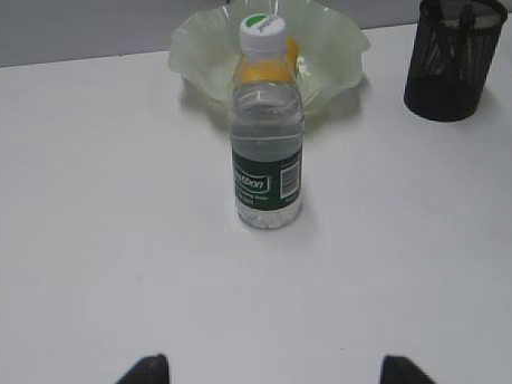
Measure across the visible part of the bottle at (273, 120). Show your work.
Physical span ≈ 5.4 cm
Endpoints: (230, 123), (303, 119)
Span in the image = √((303 - 230)² + (123 - 119)²) = 73 px
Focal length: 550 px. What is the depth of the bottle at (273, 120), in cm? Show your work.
Distance = focal length × physical span / span in the image = 550 × 5.4 / 73 = 40.7 cm
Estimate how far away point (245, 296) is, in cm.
43.1
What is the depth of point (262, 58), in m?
0.375
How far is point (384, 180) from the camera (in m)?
0.519
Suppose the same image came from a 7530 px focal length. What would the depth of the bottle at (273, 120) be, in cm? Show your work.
Distance = focal length × physical span / span in the image = 7530 × 5.4 / 73 = 557.0 cm
